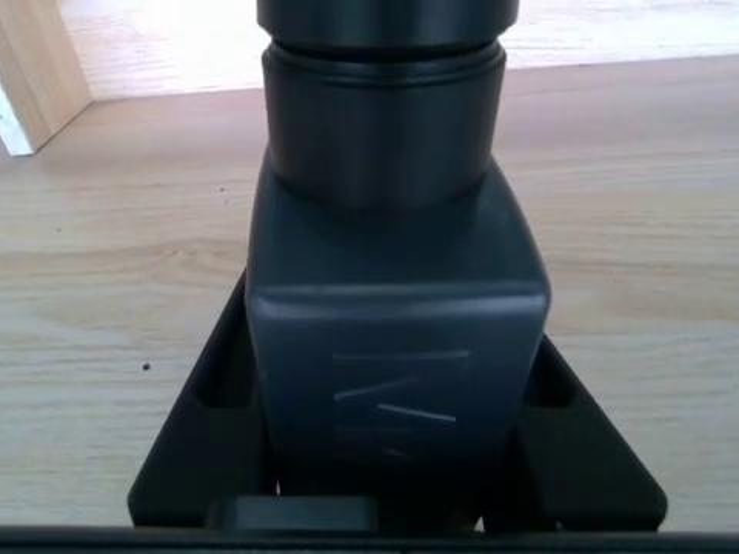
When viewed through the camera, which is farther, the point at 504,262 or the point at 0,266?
the point at 0,266

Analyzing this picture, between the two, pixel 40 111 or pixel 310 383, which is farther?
pixel 40 111

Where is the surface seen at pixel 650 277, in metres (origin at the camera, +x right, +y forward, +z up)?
(0.110, 0.205, 0.000)

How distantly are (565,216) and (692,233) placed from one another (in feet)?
0.165

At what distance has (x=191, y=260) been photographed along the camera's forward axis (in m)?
0.221

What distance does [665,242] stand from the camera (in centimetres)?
22.2

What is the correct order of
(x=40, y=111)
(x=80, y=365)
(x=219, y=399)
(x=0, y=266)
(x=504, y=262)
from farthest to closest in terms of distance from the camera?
1. (x=40, y=111)
2. (x=0, y=266)
3. (x=80, y=365)
4. (x=219, y=399)
5. (x=504, y=262)

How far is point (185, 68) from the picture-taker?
37.8cm

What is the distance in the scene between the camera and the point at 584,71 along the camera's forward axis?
37.2 cm

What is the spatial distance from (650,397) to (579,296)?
4.7 centimetres

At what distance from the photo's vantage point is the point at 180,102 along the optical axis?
1.204 ft

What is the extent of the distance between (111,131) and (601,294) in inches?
12.65

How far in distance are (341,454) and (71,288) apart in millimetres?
187

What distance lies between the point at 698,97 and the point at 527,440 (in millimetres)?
341

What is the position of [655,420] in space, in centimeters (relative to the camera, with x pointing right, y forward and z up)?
(8.5, 15.7, -4.3)

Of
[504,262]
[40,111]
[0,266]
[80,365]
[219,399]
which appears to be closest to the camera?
[504,262]

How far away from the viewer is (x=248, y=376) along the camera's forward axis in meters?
0.086

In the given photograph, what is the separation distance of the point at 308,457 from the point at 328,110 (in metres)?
0.049

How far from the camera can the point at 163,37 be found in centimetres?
35.9

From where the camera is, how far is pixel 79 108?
0.377 metres

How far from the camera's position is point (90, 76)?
0.385 meters

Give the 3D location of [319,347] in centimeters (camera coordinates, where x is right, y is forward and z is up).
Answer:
(-0.6, 6.0, -0.8)

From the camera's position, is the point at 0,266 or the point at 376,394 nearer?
the point at 376,394
